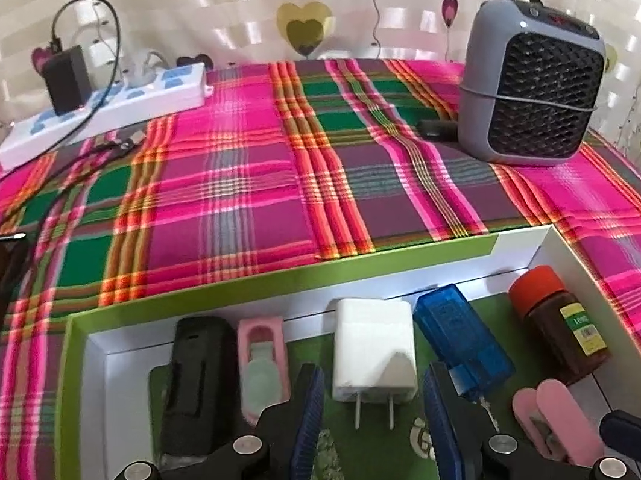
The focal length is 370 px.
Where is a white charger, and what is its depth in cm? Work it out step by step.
Location: (375, 367)
Edge pixels: (334, 363), (415, 365)
Size in pixels = sqrt((415 - 334)^2 + (365 - 363)^2) = 81 px
Physical size ≈ 3.1 cm
Distance from the camera = focal length * physical size / size in pixels = 370 * 3.1 / 81 = 14.2 cm
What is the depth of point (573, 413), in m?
0.125
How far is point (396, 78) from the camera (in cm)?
37.6
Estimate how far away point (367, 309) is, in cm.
15.2
